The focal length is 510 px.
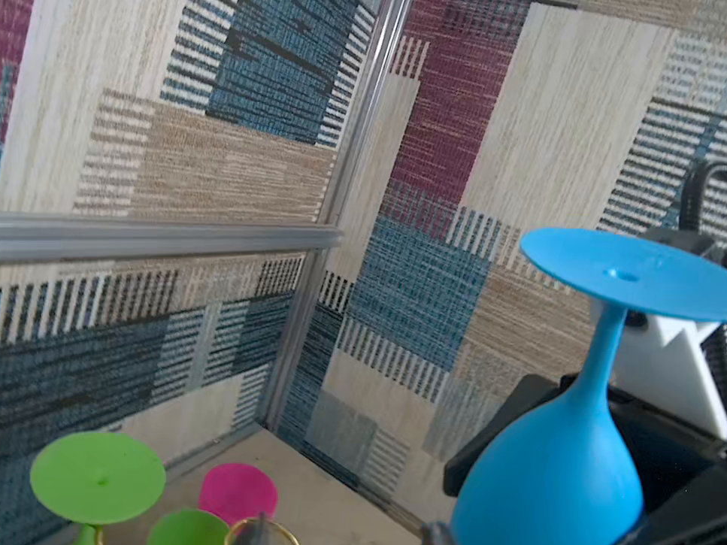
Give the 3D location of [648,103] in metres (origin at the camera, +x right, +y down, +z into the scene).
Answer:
(0.390, -0.219, 0.705)

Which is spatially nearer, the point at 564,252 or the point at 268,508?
the point at 564,252

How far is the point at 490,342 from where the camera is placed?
32.73 inches

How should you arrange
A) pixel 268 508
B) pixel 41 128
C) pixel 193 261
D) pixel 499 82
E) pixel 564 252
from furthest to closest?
1. pixel 499 82
2. pixel 193 261
3. pixel 268 508
4. pixel 41 128
5. pixel 564 252

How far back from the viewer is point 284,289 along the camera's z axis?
917 mm

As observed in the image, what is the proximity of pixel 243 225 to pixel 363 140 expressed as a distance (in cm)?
32.1

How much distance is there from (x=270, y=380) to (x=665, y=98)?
78.5 centimetres

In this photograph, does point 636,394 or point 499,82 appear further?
point 499,82

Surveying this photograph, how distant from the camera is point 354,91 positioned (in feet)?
2.809

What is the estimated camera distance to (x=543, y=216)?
2.552ft

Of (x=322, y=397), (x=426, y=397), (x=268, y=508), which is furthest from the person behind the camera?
(x=322, y=397)

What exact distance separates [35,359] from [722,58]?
2.933 feet

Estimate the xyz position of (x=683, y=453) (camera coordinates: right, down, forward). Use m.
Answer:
(0.136, 0.072, 0.222)

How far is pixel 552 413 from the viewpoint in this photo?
20.3 cm

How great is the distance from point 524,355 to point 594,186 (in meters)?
0.262

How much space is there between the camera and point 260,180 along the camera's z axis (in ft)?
2.395

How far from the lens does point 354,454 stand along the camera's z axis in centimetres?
96.1

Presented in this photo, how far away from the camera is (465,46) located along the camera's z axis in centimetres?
80.9

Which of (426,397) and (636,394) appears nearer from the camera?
(636,394)

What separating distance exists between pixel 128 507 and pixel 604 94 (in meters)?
0.744

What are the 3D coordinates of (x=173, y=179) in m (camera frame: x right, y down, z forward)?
(-0.227, -0.104, 0.589)

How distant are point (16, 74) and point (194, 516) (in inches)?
15.86

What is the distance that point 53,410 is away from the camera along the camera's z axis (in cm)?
57.2
